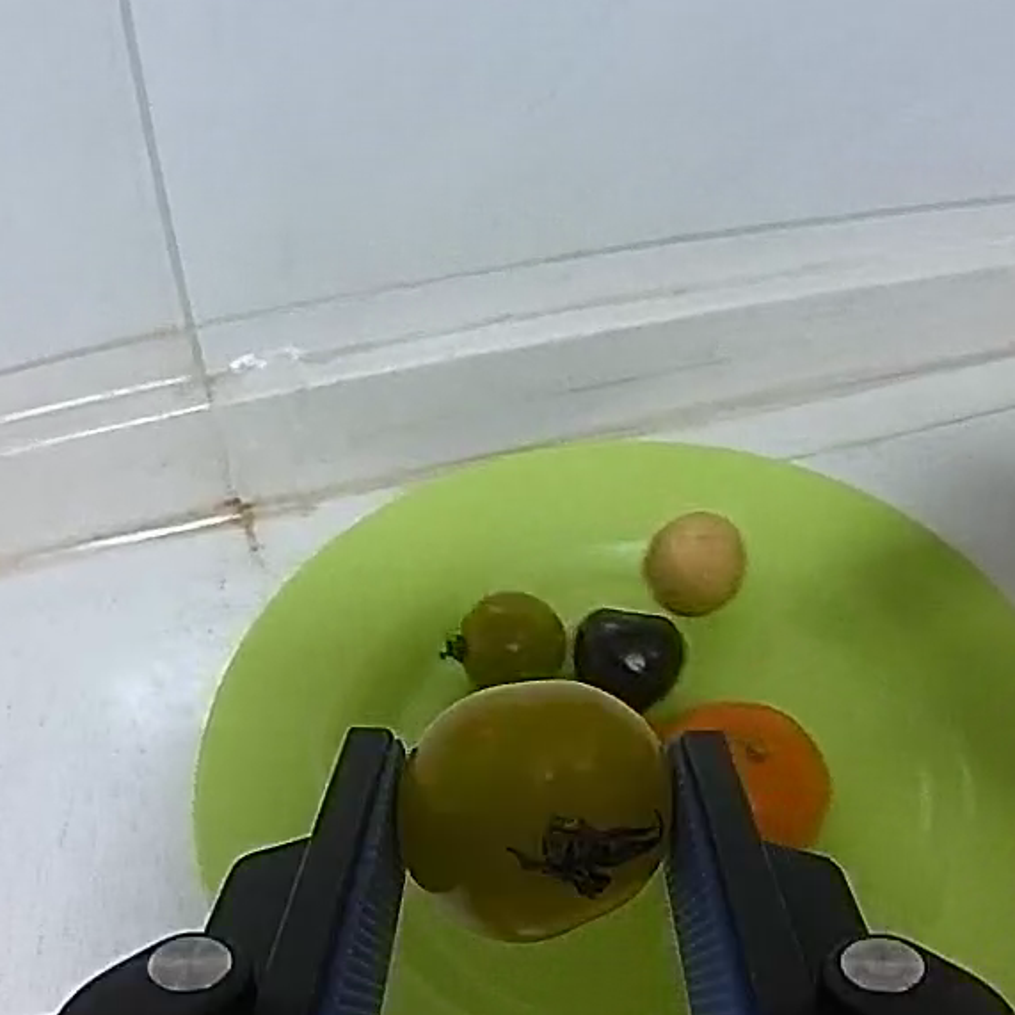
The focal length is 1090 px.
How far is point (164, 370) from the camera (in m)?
0.315
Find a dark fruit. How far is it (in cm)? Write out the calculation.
Location: (630, 653)
Opposite edges: (578, 627), (677, 678)
Size in the image = √((677 − 578)² + (678 − 627)²) = 111 px
Real size ≈ 2.8 cm
Distance = focal length × real size ÷ size in the image = 1090 × 2.8 ÷ 111 = 27.5 cm
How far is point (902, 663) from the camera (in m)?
0.276
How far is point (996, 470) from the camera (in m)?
0.349
